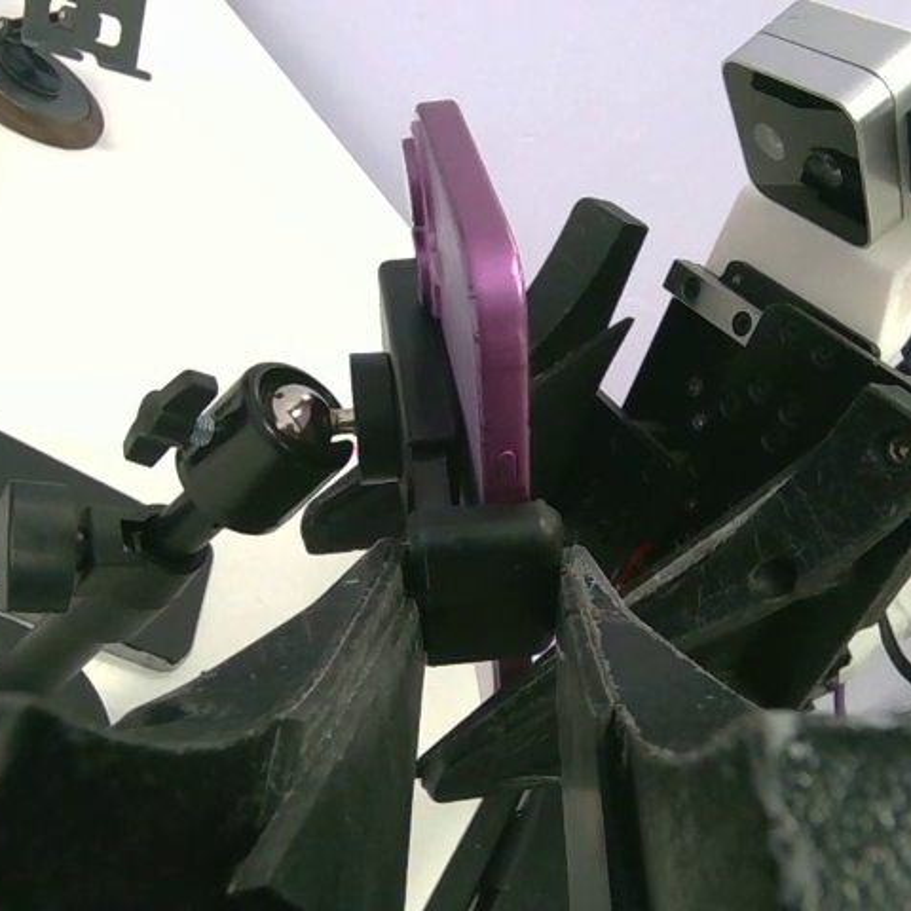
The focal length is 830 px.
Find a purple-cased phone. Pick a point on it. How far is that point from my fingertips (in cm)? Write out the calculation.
Where the fingertips would meet: pixel (488, 556), depth ≈ 14.9 cm
Purple-cased phone: pixel (471, 283), depth ≈ 11.3 cm
Forward = object depth − fingertip depth = 11.3 − 14.9 = -3.6 cm
Right of the fingertips ≈ -0.1 cm
Down from the fingertips ≈ -4.1 cm
Total distance = √(forward² + right² + down²) = √((-3.6)² + (-0.1)² + (-4.1)²) = 5.5 cm
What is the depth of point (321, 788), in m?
0.077
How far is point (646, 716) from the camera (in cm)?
7.3
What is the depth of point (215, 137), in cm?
61.6
